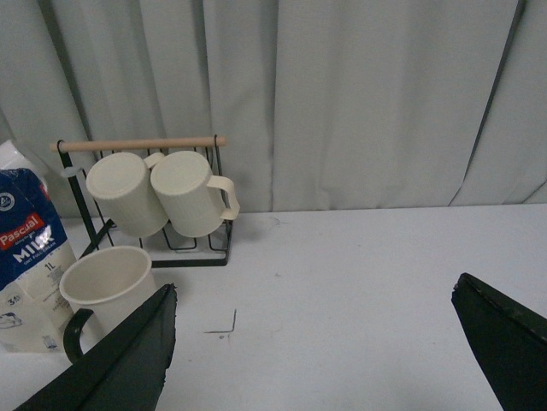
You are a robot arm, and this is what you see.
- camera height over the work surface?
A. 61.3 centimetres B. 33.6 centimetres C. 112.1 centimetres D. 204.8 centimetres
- B
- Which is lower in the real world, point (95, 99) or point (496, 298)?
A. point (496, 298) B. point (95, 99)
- B
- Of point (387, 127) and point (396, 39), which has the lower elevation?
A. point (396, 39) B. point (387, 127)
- B
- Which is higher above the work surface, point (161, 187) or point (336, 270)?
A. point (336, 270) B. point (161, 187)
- B
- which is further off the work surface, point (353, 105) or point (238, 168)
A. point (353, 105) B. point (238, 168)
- A
